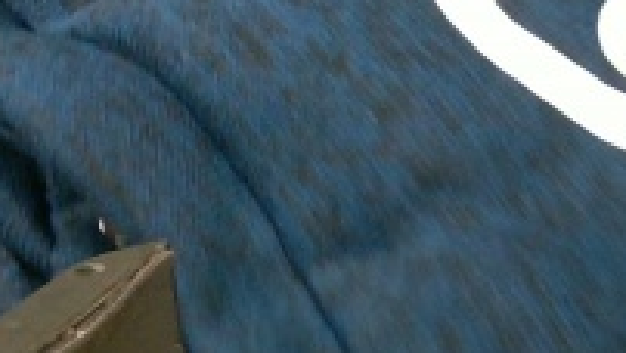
Judging from the image, how far is the spot at column 432, row 78 from the spot at column 587, row 190? Report lengths in m.
~0.043 metres.

Estimate the camera's range to the spot at column 435, row 230. Report lengths in m.
~0.140 metres.

So how far away from us is the spot at column 432, row 78 in this picture? Report lengths in m.
~0.152 metres.

Camera-to-spot at column 398, row 187 range? Report lengths in m.
~0.142 metres.

What is the depth value of the spot at column 497, row 134? Report lengths in m.
~0.146 metres.

Tell me the distance between the camera and the spot at column 593, row 140. Report lengths in m.
~0.146 metres.

Say the depth of the spot at column 233, row 35. Report lengths in m.
~0.154 metres.

What's the depth of the spot at column 587, row 190 in this frame? Report lengths in m.
~0.141 metres.

